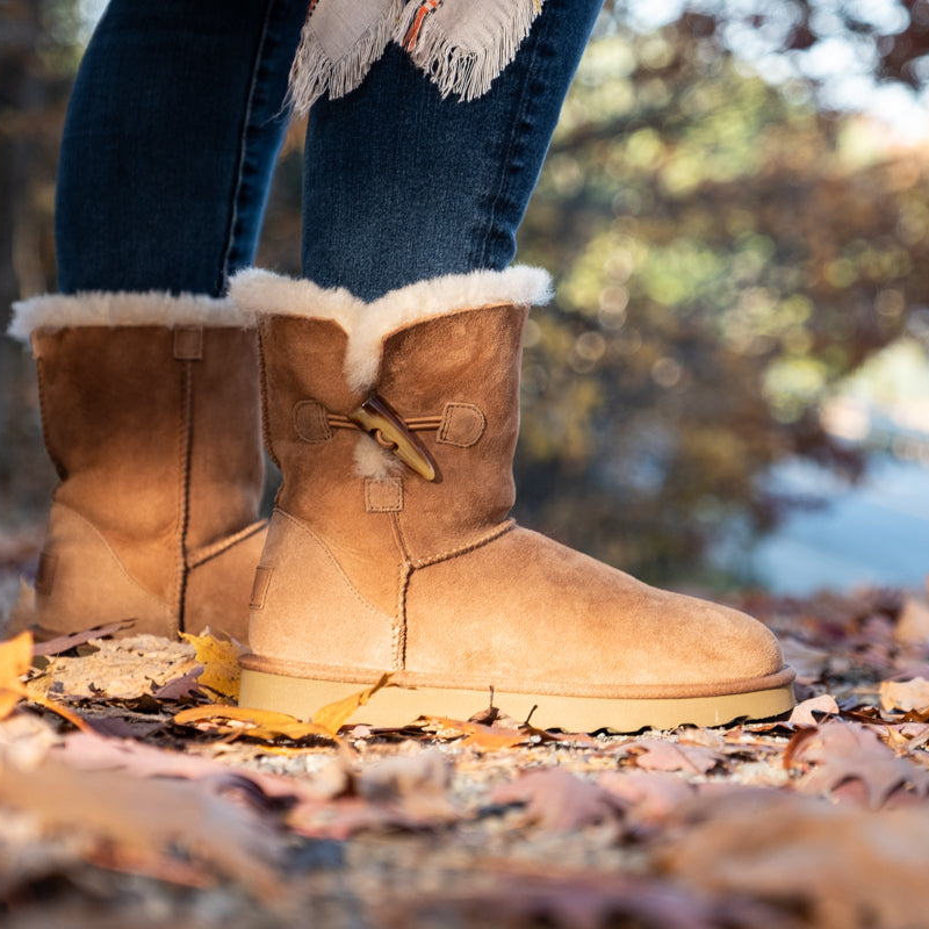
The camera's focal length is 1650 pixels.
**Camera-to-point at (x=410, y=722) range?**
Around 803 mm

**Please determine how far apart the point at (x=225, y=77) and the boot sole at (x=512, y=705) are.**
Around 381 mm

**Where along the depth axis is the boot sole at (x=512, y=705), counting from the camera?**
Around 816 mm

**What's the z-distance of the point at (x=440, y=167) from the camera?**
Around 807 mm

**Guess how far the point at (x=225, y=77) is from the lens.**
Around 923 mm

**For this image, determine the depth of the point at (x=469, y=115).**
Around 811 mm

